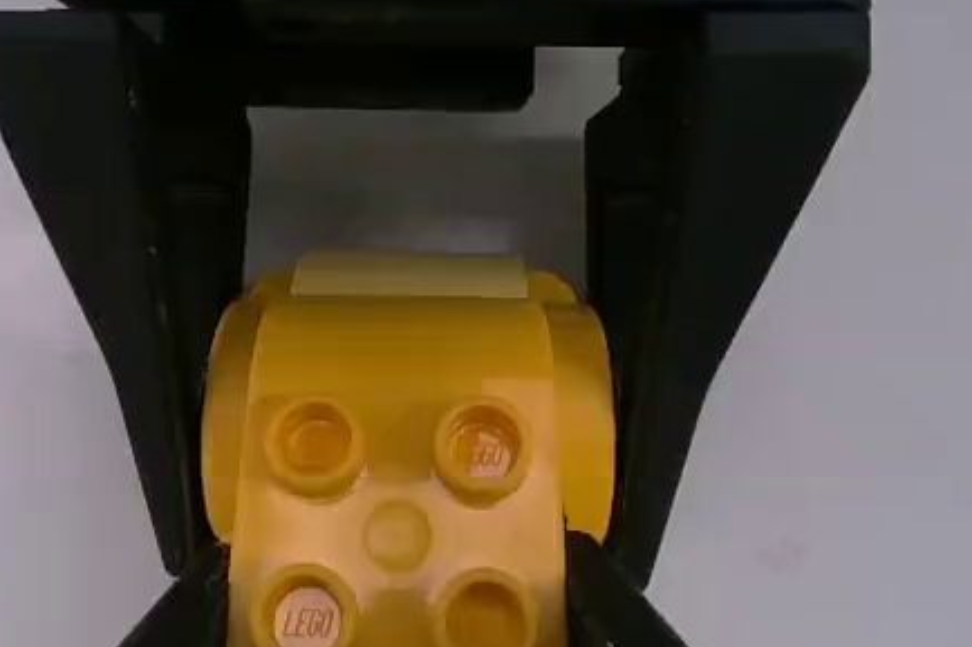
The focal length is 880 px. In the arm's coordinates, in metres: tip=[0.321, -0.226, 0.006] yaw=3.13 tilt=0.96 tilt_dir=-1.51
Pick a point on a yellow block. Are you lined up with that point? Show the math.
Yellow block: at (406, 442)
Where the gripper would land if lowered straight down: (397, 587)
Error right in the picture ~ 0.002 m
Error up in the picture ~ 0.012 m
Picture right, in the arm's axes = (cos(yaw), sin(yaw)) = (cos(3.13), sin(3.13)) = (-1.000, 0.012)
Picture up, in the arm's axes = (-sin(yaw), cos(yaw)) = (-0.012, -1.000)
Move = error right * picture right + error up * picture up = 0.002 * (-1.000, 0.012) + 0.012 * (-0.012, -1.000) = (-0.002, -0.012) m
Goal = tip + move = (0.321, -0.226) + (-0.002, -0.012) = (0.319, -0.238) m
Length of the move = sqrt((-0.002)**2 + (-0.012)**2) = 0.012 m
Lined up (within 0.02 m)? 0.012 < 0.02, so yes
